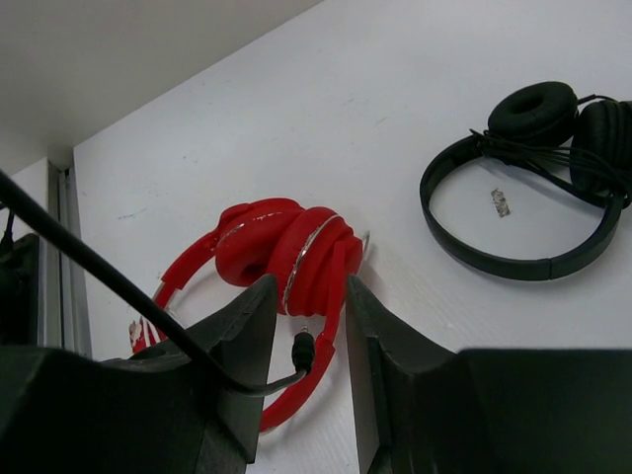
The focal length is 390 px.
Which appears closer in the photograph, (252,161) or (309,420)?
(309,420)

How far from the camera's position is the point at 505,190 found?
335mm

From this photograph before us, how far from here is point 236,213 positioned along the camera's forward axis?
0.307 m

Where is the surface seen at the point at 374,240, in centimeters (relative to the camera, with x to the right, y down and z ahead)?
(4.5, 0.6, 34.6)

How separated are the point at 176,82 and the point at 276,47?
0.182 metres

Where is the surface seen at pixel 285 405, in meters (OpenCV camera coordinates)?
(-0.025, 0.112, 0.252)

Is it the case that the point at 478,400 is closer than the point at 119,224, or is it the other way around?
the point at 478,400

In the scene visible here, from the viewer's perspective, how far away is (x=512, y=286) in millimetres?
283

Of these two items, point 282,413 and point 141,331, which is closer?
point 282,413

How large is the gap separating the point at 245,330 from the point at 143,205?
44.3 cm

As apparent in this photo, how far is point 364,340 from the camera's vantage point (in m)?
0.088

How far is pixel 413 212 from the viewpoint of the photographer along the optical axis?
1.153ft

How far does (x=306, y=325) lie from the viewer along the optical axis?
1.023 ft

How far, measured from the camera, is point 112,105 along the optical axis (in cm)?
62.9

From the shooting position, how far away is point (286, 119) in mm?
501

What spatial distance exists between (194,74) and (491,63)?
0.476 metres

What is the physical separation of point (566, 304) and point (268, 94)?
454mm
